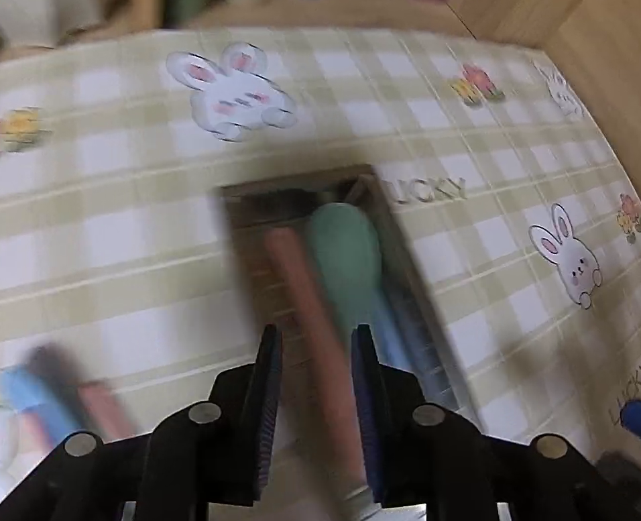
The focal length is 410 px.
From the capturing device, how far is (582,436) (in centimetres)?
26.0

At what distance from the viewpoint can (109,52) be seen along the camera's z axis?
0.26m

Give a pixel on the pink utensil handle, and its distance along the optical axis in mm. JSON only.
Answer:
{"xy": [317, 320], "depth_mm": 235}

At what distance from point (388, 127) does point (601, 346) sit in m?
0.27

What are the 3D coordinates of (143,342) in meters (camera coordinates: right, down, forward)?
(-0.092, 0.045, 0.201)

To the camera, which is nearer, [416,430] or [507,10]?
[416,430]

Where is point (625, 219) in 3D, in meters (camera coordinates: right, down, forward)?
(0.364, -0.041, 0.392)

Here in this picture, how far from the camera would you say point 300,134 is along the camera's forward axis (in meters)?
0.28

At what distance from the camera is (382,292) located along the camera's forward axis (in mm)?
239

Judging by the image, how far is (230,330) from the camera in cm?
21.9

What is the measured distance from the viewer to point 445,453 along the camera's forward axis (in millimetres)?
69

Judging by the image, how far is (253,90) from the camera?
287mm

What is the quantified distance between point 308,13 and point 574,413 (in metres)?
0.45

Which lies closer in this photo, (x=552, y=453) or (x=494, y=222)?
(x=552, y=453)

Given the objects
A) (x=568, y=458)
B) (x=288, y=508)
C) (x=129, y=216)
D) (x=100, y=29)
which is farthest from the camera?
(x=100, y=29)

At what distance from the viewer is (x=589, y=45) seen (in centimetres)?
42.5

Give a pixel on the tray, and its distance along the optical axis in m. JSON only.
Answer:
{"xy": [387, 213], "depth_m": 0.231}

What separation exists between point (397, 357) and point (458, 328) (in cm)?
5.5

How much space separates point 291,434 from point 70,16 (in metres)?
0.35

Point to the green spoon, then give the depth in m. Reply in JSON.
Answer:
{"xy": [344, 246], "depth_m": 0.237}
